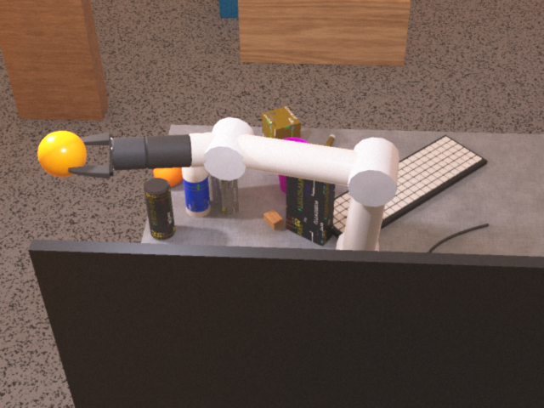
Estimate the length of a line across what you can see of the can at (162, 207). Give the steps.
True size ≈ 5.0 cm
Endpoints: (147, 210), (172, 206)
Size in pixels = sqrt((172 - 147)^2 + (210 - 206)^2) = 25 px
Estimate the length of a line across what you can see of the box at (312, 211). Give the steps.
True size ≈ 10.3 cm
Endpoints: (285, 210), (333, 212)
Size in pixels = sqrt((333 - 285)^2 + (212 - 210)^2) = 48 px
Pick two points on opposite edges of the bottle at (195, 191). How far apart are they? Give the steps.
True size ≈ 5.0 cm
Endpoints: (185, 192), (208, 190)
Size in pixels = sqrt((208 - 185)^2 + (192 - 190)^2) = 23 px
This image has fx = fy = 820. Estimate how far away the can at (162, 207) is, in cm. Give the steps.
Depth = focal length * true size / size in pixels = 820 * 5.0 / 25 = 164.0 cm
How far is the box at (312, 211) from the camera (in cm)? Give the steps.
Depth = focal length * true size / size in pixels = 820 * 10.3 / 48 = 176.0 cm
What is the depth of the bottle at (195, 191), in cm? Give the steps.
Depth = focal length * true size / size in pixels = 820 * 5.0 / 23 = 178.3 cm
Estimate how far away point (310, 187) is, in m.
1.628
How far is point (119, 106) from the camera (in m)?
3.481
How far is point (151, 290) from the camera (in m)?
1.114
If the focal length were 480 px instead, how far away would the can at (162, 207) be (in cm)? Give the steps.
Depth = focal length * true size / size in pixels = 480 * 5.0 / 25 = 96.0 cm
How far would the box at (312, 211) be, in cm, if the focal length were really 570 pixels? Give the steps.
Depth = focal length * true size / size in pixels = 570 * 10.3 / 48 = 122.3 cm
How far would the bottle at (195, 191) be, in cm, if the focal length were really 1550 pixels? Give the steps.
Depth = focal length * true size / size in pixels = 1550 * 5.0 / 23 = 337.0 cm
